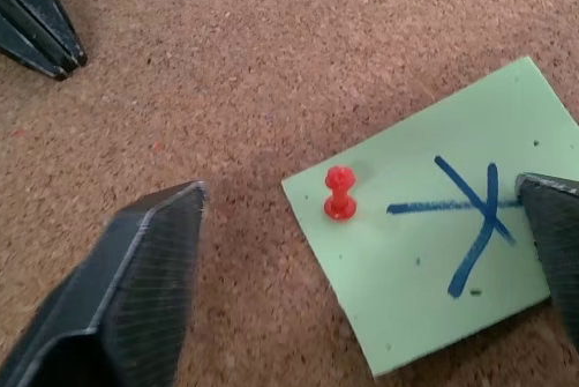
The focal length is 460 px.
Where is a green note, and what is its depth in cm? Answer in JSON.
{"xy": [388, 263], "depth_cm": 10.4}
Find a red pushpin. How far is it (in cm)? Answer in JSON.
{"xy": [339, 206], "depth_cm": 11.0}
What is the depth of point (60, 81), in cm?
14.6
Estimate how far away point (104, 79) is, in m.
0.144
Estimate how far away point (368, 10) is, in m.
0.148
